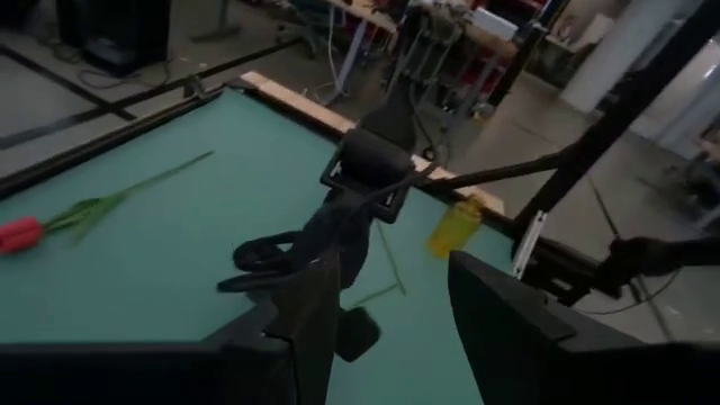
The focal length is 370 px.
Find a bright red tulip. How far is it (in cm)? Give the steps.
Location: (20, 234)
Opposite edges: (15, 221), (24, 248)
Size in pixels = √((24 − 15)² + (248 − 221)²) = 28 px
Physical size ≈ 3.2 cm
Distance from the camera = focal length × physical size / size in pixels = 370 × 3.2 / 28 = 42.3 cm
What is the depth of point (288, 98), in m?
0.926
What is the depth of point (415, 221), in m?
0.742
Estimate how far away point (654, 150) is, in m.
5.393
